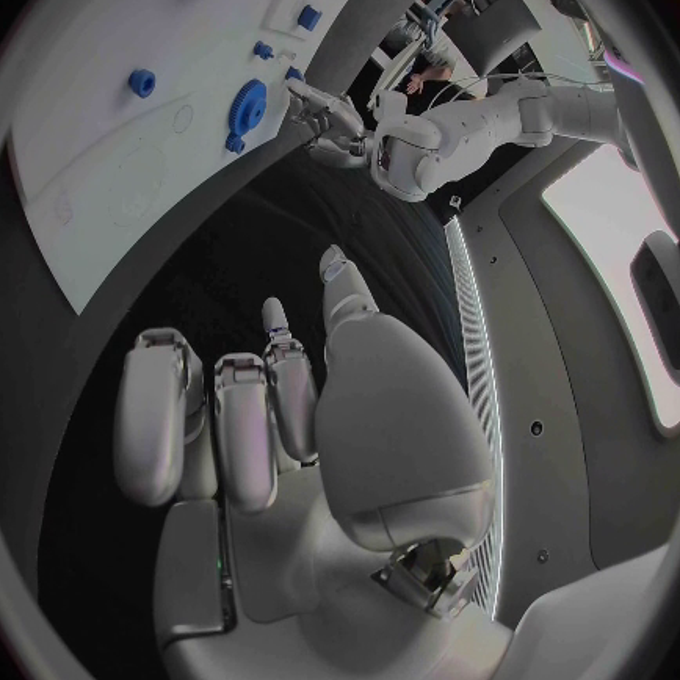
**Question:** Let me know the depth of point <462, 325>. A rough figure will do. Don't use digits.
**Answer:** one hundred fifty-eight centimetres

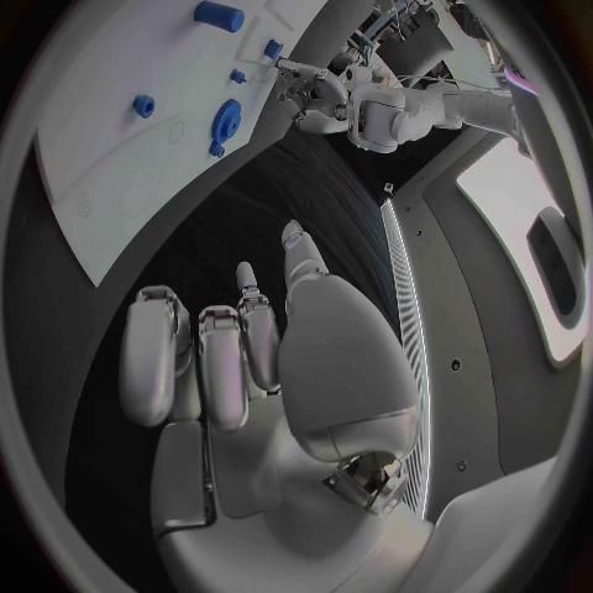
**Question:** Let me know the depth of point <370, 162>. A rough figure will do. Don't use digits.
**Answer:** two hundred twenty-five centimetres

